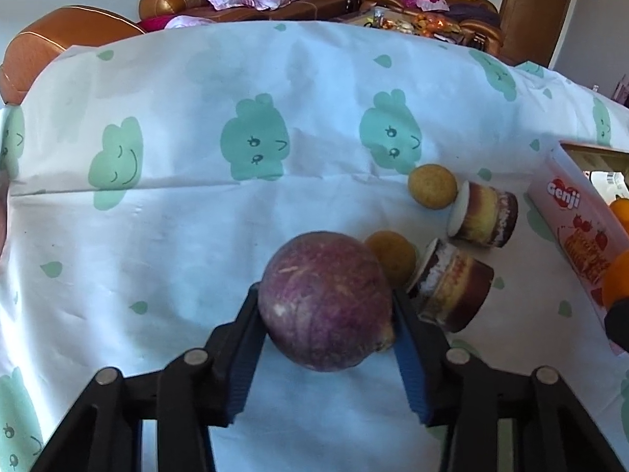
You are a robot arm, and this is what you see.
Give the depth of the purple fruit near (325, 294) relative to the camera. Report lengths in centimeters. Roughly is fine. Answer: Depth: 9 centimeters.
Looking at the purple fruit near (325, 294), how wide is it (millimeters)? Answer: 40 millimeters wide.
